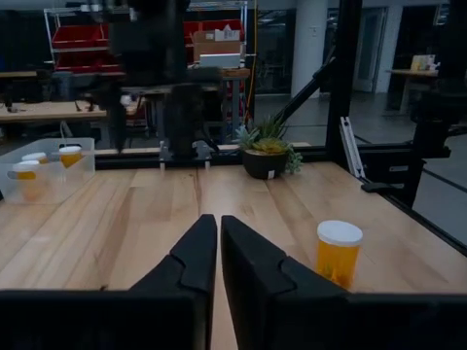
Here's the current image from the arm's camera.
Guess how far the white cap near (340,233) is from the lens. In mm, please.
337 millimeters
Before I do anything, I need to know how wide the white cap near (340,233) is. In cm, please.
4.6 centimeters
